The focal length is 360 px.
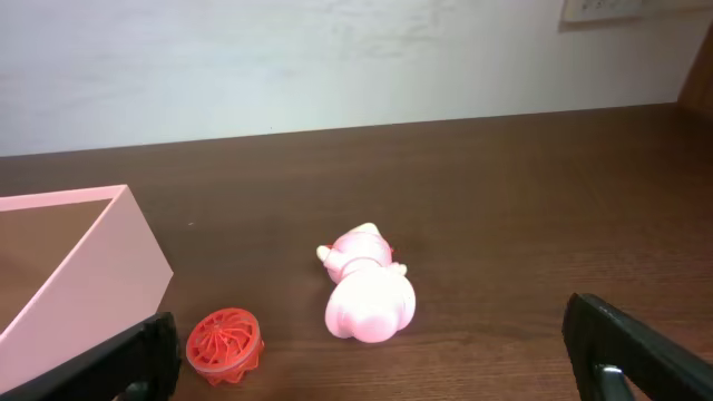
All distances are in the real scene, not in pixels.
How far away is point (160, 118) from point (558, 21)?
63.8cm

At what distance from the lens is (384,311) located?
248 mm

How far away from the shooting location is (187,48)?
21.19 inches

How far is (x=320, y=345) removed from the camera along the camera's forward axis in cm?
27.8

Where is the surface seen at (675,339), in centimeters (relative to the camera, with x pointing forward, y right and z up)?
(25.8, 23.2, -10.1)

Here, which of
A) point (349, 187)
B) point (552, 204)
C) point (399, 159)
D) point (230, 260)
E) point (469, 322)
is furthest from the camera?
point (399, 159)

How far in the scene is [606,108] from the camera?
59.6 cm

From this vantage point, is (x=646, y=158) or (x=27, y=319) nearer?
(x=27, y=319)

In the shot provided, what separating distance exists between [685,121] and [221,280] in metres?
0.680

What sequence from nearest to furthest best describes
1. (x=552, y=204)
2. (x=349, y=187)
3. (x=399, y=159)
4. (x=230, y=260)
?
(x=230, y=260) < (x=552, y=204) < (x=349, y=187) < (x=399, y=159)

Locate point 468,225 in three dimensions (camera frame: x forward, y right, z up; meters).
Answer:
(0.380, 0.121, -0.028)

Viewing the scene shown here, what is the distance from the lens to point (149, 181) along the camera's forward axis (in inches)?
20.35

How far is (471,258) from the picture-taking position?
1.116 feet

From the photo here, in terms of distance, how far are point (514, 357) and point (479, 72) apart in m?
0.443

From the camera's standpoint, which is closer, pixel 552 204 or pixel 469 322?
pixel 469 322

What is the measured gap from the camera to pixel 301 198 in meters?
0.448

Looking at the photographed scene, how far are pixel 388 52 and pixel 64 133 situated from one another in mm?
563

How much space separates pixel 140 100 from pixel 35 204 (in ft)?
1.122

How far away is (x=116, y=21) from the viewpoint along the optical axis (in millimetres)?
517

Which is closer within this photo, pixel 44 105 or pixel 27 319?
pixel 27 319

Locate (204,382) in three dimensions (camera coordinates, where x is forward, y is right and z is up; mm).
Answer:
(259, -108, -133)

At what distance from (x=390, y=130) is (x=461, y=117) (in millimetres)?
125

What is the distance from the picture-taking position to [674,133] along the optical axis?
50.9 cm
